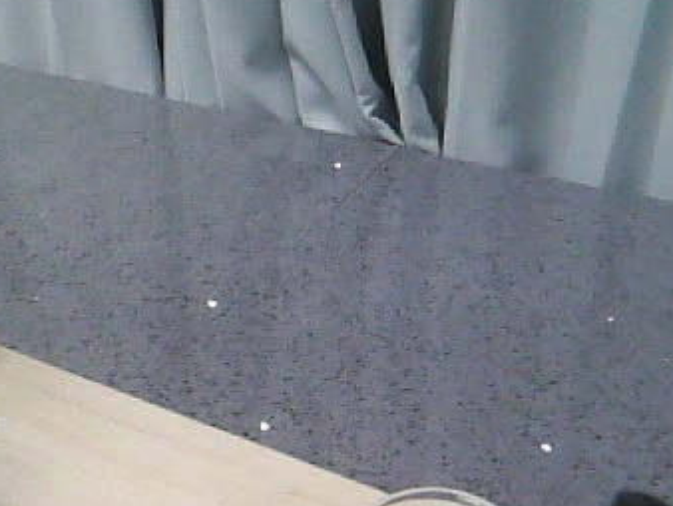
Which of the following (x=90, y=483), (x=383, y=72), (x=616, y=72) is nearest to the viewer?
(x=90, y=483)

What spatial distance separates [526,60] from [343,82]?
12.5 centimetres

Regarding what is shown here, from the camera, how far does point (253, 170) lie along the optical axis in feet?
2.124

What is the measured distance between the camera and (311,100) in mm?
712

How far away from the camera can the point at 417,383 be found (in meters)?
0.452

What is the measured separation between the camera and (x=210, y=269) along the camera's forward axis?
53.8 cm

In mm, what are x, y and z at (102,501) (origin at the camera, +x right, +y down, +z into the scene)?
(-87, 92, 356)

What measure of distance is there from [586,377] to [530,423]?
46 millimetres

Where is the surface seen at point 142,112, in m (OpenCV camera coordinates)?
(-0.146, -0.106, 0.734)

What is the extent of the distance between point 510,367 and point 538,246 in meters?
0.122

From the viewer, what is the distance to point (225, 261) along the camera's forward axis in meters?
0.545

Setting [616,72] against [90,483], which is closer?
[90,483]

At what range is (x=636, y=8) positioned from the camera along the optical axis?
0.600 m

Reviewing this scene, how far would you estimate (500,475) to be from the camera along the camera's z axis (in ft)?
1.313

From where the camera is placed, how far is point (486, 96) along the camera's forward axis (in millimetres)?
639

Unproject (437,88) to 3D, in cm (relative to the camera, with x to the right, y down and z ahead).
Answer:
(6.6, -10.9, 66.0)

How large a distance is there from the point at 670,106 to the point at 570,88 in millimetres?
61

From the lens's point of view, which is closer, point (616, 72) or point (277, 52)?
point (616, 72)

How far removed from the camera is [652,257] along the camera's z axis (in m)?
0.558

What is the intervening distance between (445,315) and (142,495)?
0.663 feet

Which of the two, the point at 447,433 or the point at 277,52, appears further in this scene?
the point at 277,52

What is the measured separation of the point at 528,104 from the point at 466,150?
0.050 metres

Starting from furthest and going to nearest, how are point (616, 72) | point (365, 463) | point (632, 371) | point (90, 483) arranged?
point (616, 72), point (632, 371), point (365, 463), point (90, 483)
